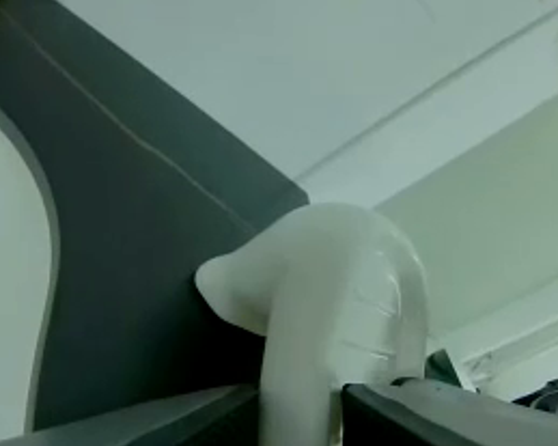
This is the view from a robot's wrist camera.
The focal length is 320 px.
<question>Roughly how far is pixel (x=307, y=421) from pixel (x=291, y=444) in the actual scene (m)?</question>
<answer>0.009</answer>
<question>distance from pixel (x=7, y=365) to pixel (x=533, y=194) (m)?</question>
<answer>0.843</answer>
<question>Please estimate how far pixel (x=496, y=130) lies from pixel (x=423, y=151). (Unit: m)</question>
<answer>0.079</answer>
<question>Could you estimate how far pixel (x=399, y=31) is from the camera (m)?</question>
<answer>0.193</answer>
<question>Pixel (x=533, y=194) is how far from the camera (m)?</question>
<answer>0.608</answer>
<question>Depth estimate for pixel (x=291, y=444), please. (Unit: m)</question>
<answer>0.091</answer>
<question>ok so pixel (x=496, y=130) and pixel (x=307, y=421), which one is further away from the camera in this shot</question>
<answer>pixel (x=496, y=130)</answer>
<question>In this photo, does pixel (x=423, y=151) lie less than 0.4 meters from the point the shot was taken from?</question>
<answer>yes</answer>
